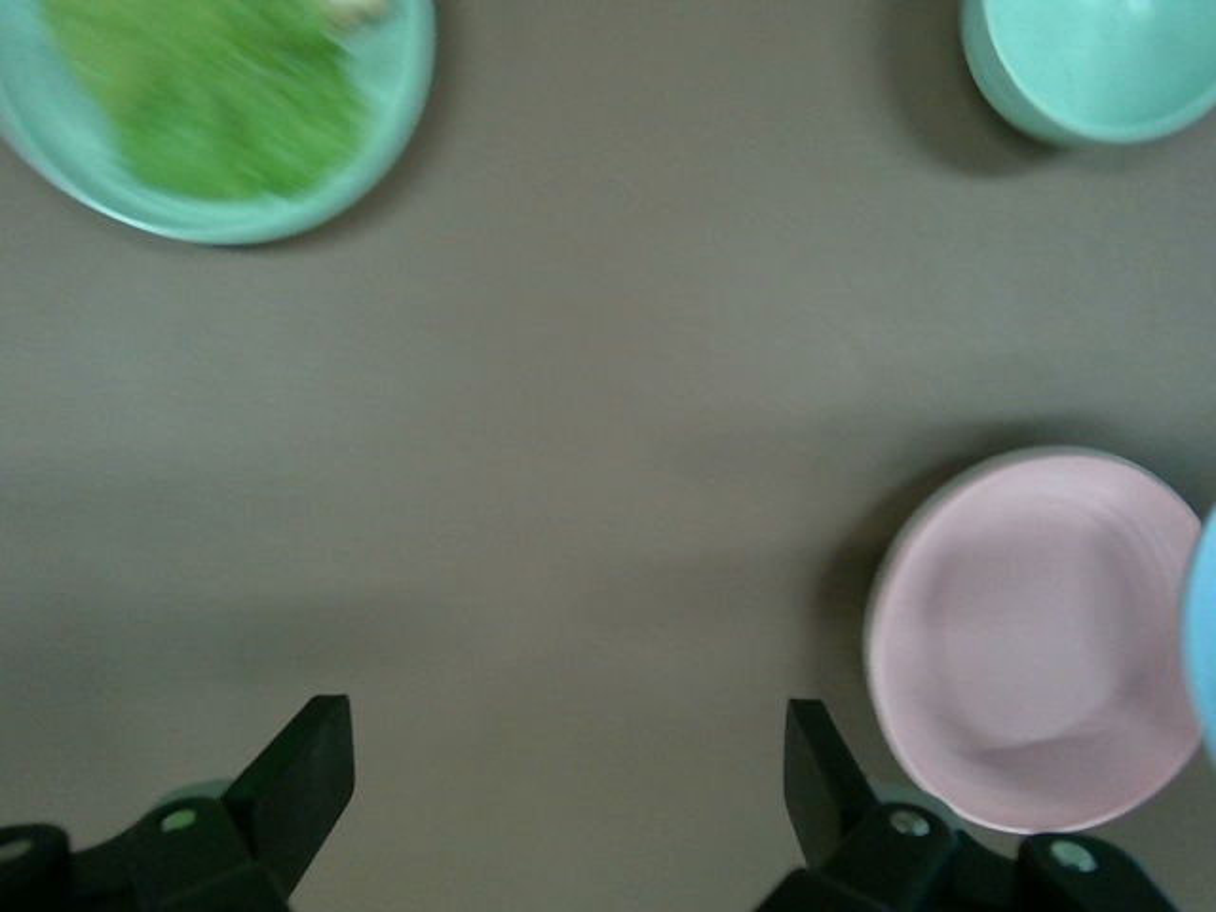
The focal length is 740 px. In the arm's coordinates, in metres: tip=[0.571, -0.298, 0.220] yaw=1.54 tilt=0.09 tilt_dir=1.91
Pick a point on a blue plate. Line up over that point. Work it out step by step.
Blue plate: pixel (52, 122)
Going straight down, the gripper lands at: (559, 559)
Error right in the picture: about -0.227 m
Error up in the picture: about 0.213 m
Picture right, in the arm's axes = (cos(yaw), sin(yaw)) = (cos(1.54), sin(1.54)) = (0.031, 1.000)
Picture up, in the arm's axes = (-sin(yaw), cos(yaw)) = (-1.000, 0.031)
Move = error right * picture right + error up * picture up = -0.227 * (0.031, 1.000) + 0.213 * (-1.000, 0.031) = (-0.220, -0.220) m
Goal = tip + move = (0.571, -0.298) + (-0.220, -0.220) = (0.351, -0.518) m
Distance to move = sqrt((-0.220)^2 + (-0.220)^2) = 0.311 m
Lined up already (within 0.02 m)? 0.311 >= 0.02, so no
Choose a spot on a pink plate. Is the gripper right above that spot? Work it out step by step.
Pink plate: pixel (1023, 626)
Going straight down, the gripper lands at: (559, 559)
Error right in the picture: about 0.246 m
Error up in the picture: about -0.041 m
Picture right, in the arm's axes = (cos(yaw), sin(yaw)) = (cos(1.54), sin(1.54)) = (0.031, 1.000)
Picture up, in the arm's axes = (-sin(yaw), cos(yaw)) = (-1.000, 0.031)
Move = error right * picture right + error up * picture up = 0.246 * (0.031, 1.000) + (-0.041) * (-1.000, 0.031) = (0.049, 0.245) m
Goal = tip + move = (0.571, -0.298) + (0.049, 0.245) = (0.620, -0.053) m
Distance to move = sqrt(0.049^2 + 0.245^2) = 0.250 m
Lined up (within 0.02 m)? 0.250 >= 0.02, so no
